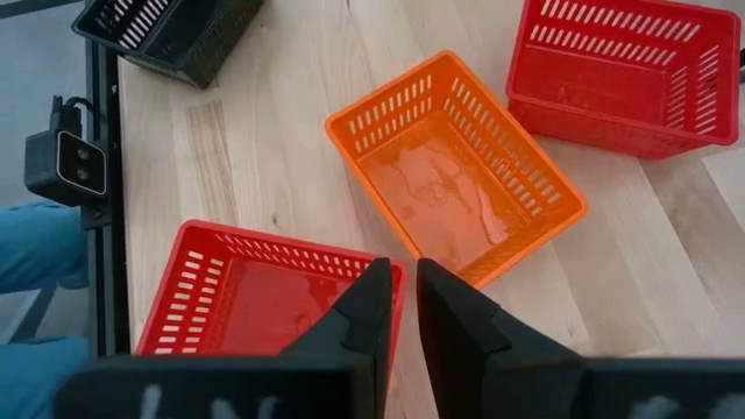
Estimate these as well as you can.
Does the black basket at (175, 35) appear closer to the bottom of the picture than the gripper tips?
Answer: no
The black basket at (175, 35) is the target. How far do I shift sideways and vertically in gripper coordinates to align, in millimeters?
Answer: left: 206 mm; up: 87 mm
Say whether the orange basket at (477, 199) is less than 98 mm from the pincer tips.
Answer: no
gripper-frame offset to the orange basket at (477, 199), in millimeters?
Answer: right: 74 mm; down: 43 mm; forward: 186 mm
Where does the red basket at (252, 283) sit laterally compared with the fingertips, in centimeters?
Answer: left: 10.2 cm
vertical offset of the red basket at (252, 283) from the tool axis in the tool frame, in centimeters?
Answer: down: 9.9 cm
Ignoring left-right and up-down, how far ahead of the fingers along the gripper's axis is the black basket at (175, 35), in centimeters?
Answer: 30.9 cm
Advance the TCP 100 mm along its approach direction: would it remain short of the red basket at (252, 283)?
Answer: yes
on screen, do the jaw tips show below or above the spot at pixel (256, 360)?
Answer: above
